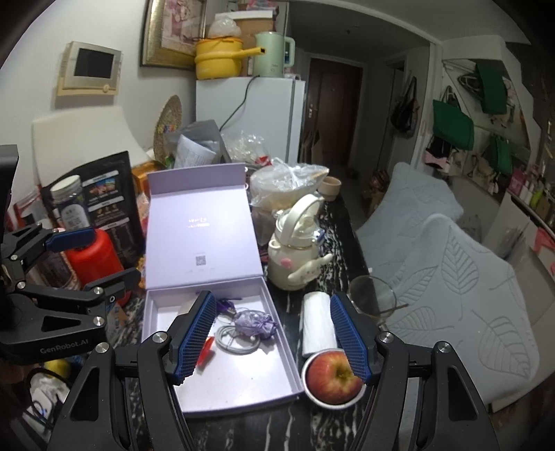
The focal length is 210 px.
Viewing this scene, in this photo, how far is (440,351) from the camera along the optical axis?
60 millimetres

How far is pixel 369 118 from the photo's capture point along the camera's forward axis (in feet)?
8.968

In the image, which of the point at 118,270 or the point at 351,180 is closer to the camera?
the point at 118,270

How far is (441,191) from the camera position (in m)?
0.568

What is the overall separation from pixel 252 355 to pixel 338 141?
3.772 meters

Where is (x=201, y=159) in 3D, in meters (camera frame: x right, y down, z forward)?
(-0.186, -0.199, 0.506)

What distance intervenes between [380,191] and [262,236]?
202.4cm

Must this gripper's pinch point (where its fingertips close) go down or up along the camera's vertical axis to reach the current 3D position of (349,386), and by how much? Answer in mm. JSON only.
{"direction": "down", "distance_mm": 153}

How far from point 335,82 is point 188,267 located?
3.746 metres

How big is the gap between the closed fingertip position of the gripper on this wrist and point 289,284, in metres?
0.283

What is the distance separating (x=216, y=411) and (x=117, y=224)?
0.387 metres

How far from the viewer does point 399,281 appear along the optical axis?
45.4cm

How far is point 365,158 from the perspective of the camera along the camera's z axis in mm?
3032

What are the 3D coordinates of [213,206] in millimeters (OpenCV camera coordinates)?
(-127, -64, 436)

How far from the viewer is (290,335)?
0.352m

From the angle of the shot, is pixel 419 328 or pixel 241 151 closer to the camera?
pixel 419 328

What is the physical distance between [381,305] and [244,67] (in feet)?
3.637

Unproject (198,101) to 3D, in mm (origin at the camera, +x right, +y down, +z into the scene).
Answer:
(-349, -632, 812)

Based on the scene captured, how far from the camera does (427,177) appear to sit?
2.165 ft

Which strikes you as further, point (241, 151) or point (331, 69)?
point (331, 69)

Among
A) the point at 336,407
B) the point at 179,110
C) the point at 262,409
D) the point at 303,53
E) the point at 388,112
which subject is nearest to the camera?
the point at 336,407

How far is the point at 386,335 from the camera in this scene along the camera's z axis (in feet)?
0.254

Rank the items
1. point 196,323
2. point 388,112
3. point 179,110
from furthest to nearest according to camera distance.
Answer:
point 388,112 → point 179,110 → point 196,323

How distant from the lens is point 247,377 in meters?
0.278

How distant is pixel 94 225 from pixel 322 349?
1.602ft

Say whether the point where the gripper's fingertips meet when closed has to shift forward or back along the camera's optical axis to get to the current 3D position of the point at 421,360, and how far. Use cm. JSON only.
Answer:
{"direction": "back", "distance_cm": 6.5}

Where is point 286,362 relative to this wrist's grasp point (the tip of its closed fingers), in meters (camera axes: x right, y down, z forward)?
(0.019, 0.155, 0.156)
